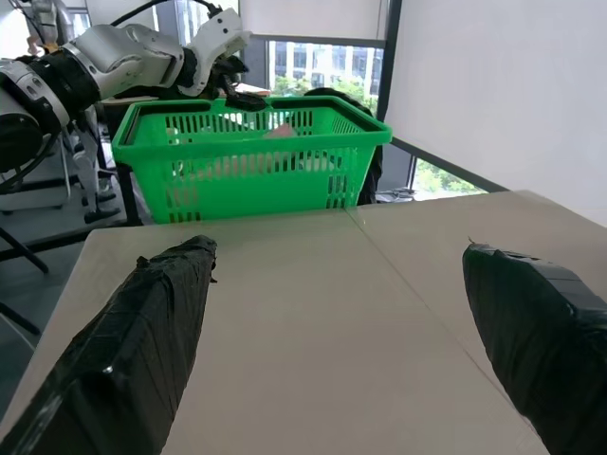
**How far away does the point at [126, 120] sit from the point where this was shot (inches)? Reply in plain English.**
About 21.7 inches.

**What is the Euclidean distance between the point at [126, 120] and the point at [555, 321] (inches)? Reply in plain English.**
Best guess: 23.6 inches.

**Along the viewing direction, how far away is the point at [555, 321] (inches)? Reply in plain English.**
Close to 2.6 inches.

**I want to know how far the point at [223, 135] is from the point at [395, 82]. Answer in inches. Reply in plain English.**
approx 27.0 inches

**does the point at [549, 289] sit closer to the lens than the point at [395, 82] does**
Yes

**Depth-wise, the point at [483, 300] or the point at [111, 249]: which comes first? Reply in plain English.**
I'd say the point at [483, 300].

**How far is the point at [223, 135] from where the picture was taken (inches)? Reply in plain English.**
30.8 inches from the camera.

